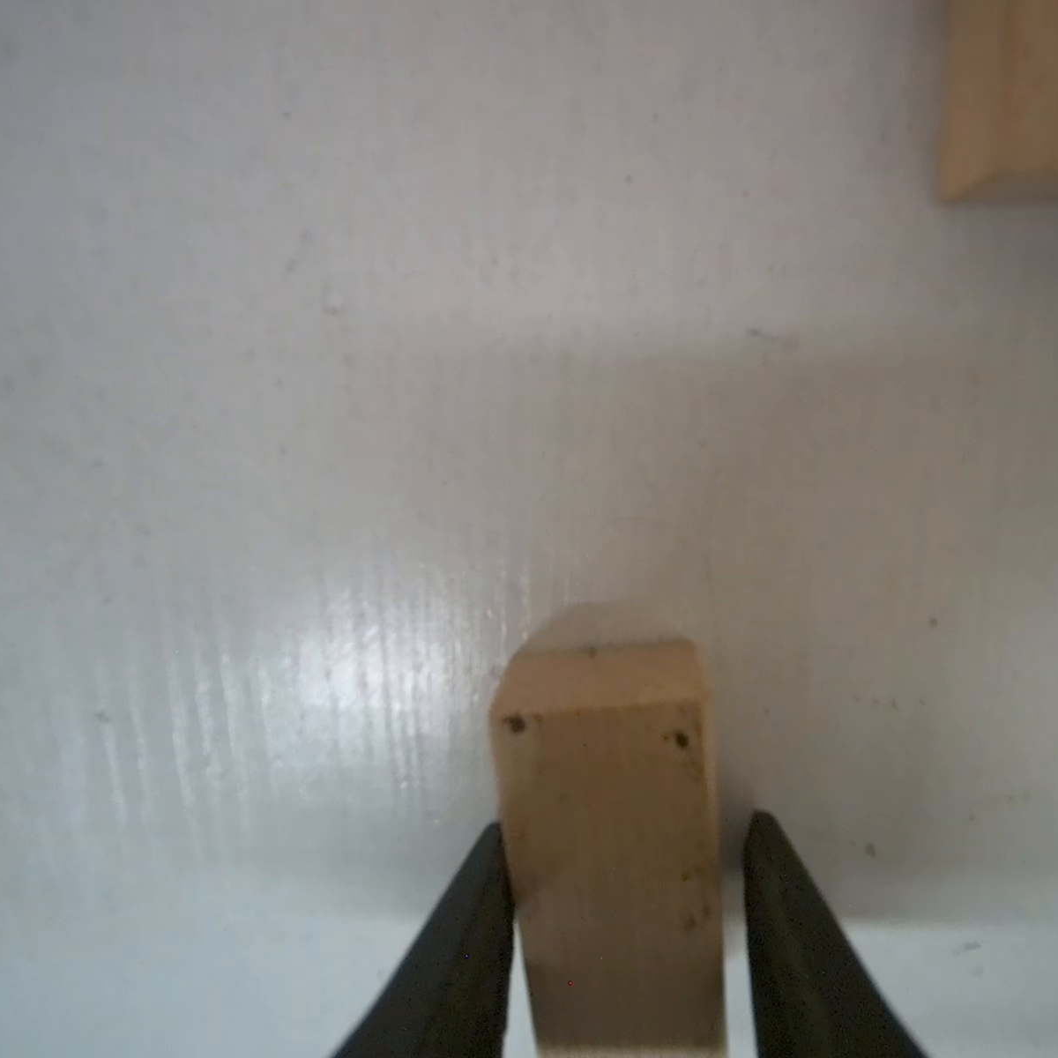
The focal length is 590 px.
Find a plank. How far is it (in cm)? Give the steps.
Pixel: (599, 714)
Edges: (506, 857), (718, 843)
Apparent span = √((718 - 506)² + (857 - 843)²) = 212 px
True span ≈ 2.8 cm
Distance from the camera = focal length × true span / apparent span = 590 × 2.8 / 212 = 7.8 cm
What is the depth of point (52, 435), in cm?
8.1
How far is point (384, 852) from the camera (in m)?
0.10
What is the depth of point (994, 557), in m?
0.09
